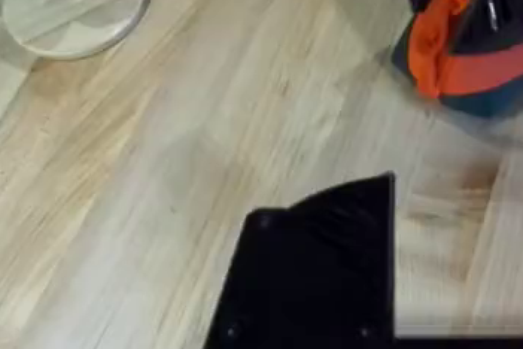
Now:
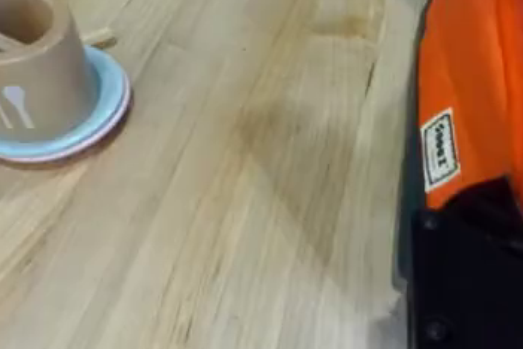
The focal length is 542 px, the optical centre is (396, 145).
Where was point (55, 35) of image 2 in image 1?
out of view
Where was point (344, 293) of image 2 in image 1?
[394, 79]
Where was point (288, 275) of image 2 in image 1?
[356, 61]
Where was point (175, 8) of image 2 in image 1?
out of view
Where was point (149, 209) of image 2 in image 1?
[265, 3]
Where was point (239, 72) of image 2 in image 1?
out of view
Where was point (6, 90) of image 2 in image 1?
out of view
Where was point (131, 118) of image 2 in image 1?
out of view
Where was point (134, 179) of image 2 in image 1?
out of view
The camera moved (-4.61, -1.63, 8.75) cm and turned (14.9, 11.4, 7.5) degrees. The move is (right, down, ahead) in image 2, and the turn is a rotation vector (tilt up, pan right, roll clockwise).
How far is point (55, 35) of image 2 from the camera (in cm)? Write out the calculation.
Same point in image 1: out of view, so can't triangulate
Depth by eye ≈ 25.4 cm
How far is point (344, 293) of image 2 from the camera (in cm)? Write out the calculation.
Same point in image 1: (394, 79)
Lens distortion: small
Corrected for the turn = (394, 79) rotated by (-14.9, -11.4, -7.5) degrees = (285, 229)
Shift in y = 229 - 293 = -64 px
Pixels from centre = 229 - 145 = 84 px
Depth = (focal length × move down - pixels from centre × move ahead) / shift = (542 × (-1.63) - 84 × 8.75) / (-64) = (-883.46 - 735) / (-64) = -1618.46 / (-64) = 25.3 cm
